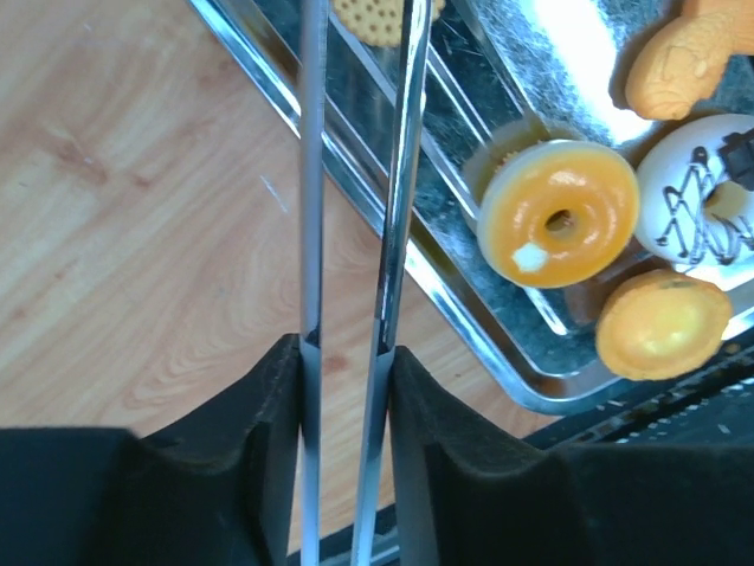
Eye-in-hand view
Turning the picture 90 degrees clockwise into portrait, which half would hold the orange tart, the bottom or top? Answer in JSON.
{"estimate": "bottom"}
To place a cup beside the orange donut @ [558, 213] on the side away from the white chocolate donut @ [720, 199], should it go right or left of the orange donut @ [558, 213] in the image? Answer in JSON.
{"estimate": "left"}
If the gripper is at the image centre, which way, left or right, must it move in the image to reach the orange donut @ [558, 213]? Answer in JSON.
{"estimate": "right"}
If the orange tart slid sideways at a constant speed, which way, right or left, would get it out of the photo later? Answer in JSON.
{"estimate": "left"}
